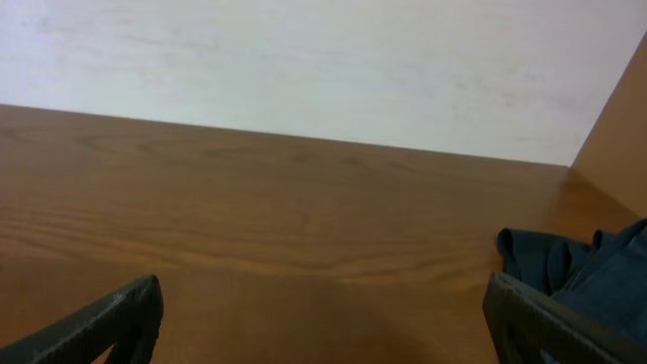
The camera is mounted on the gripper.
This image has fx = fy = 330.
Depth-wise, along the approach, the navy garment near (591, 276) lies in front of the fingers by 17.5 centimeters.
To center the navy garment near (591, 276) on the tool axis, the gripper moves 25.9 centimeters right and 14.2 centimeters down.
